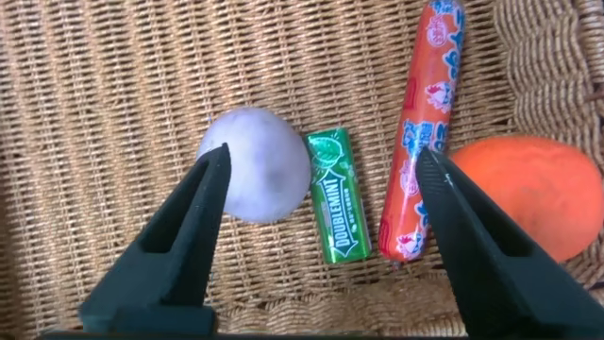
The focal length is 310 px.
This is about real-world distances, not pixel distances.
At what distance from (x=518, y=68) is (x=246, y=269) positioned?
22.5 centimetres

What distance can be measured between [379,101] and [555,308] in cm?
16.6

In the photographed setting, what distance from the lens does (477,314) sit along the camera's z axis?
84mm

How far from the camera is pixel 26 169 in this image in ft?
0.699

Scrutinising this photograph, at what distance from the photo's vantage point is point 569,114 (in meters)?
0.169

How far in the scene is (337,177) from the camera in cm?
19.0

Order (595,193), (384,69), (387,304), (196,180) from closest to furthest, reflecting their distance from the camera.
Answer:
(196,180) → (595,193) → (387,304) → (384,69)

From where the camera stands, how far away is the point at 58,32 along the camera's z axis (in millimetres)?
212

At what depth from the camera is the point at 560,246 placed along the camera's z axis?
0.470 ft

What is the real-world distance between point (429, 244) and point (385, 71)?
0.123 metres

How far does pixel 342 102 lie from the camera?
21.2cm

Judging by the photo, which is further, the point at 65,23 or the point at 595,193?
the point at 65,23

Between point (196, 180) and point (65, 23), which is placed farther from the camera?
point (65, 23)

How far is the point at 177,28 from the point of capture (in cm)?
21.2

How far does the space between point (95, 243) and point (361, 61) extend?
0.225 meters

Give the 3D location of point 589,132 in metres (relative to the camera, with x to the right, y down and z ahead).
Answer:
(0.152, -0.021, 0.159)

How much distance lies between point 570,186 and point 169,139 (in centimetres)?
23.0

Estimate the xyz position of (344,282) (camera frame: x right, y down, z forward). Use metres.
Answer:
(0.031, 0.076, 0.212)

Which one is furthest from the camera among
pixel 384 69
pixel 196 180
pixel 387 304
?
pixel 384 69

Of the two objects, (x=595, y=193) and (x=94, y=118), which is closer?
(x=595, y=193)

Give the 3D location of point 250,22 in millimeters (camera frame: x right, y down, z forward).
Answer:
(-34, -105, 212)

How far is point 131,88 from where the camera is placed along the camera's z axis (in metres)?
0.212

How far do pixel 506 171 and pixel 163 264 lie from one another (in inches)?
6.07
